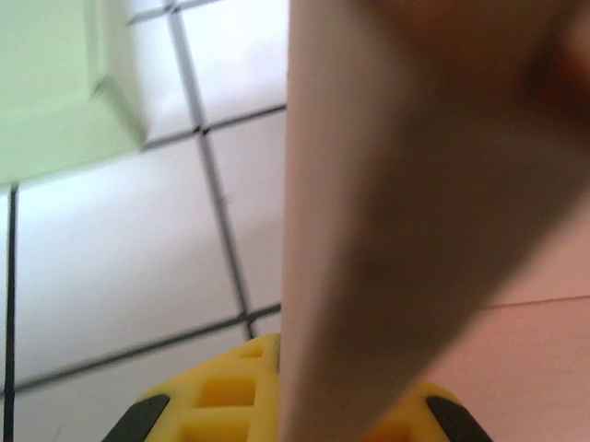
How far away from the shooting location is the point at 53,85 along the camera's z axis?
156 millimetres

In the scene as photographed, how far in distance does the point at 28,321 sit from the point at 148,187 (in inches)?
3.08

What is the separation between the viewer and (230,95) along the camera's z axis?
0.199 metres

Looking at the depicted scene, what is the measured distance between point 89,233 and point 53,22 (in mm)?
102

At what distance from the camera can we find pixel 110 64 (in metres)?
0.166

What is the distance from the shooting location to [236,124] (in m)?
0.191

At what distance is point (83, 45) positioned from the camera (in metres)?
0.164

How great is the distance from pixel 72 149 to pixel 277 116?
0.101 meters

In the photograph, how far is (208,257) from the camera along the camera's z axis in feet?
0.535

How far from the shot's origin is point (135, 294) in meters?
0.159

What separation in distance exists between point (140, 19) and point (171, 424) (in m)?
0.248

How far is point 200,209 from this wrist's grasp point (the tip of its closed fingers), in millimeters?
100

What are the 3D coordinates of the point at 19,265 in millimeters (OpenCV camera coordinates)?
(-127, 20, 168)

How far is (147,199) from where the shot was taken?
0.581 ft

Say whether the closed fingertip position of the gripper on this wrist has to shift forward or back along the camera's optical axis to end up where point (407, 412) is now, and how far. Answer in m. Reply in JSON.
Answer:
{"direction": "back", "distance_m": 0.036}

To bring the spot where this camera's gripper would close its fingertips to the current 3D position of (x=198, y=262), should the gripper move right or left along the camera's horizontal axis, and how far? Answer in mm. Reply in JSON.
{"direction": "left", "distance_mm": 44}

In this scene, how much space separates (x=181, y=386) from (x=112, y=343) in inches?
4.05

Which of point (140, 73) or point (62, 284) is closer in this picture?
point (62, 284)

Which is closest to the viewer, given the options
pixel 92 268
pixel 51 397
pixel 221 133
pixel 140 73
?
pixel 51 397

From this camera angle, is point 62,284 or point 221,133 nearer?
point 62,284

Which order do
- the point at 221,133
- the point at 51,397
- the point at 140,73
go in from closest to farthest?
1. the point at 51,397
2. the point at 221,133
3. the point at 140,73

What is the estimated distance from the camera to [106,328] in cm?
15.4

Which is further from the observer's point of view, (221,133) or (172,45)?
(172,45)

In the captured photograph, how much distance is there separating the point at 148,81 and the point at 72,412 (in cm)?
16.9

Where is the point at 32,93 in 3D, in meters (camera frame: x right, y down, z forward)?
(-0.112, -0.056, 0.155)

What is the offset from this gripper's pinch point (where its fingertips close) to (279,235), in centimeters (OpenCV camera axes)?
(-0.7, -2.9, 7.1)

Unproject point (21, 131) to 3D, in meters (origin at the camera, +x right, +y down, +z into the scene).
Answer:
(-0.118, -0.040, 0.157)
